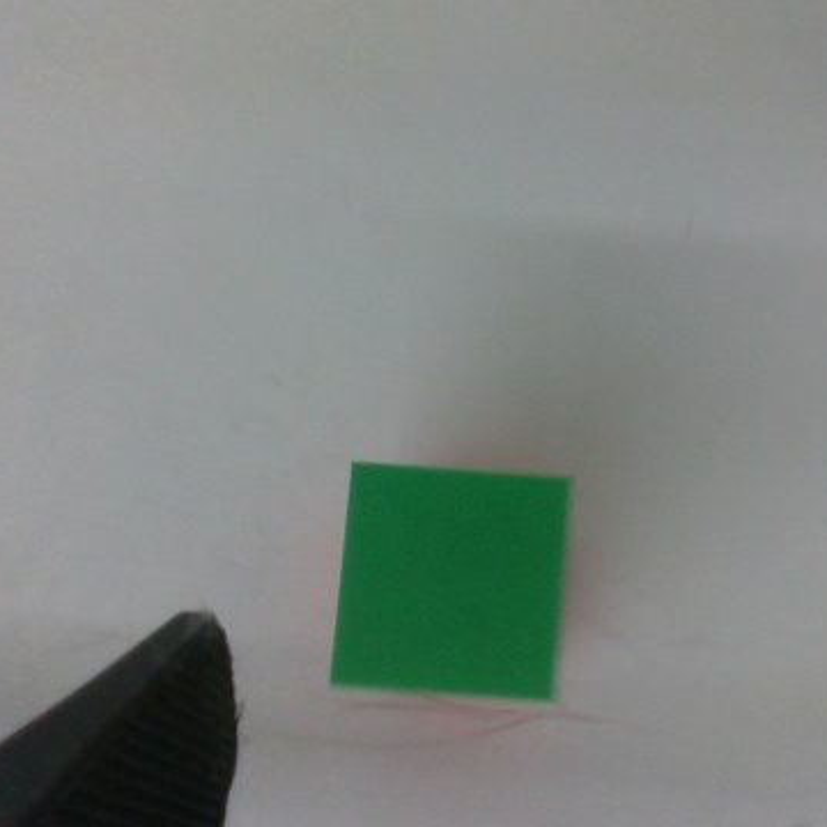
What's the fingertip-to-target distance if the target is the green cube? A rough figure will do.
12 centimeters
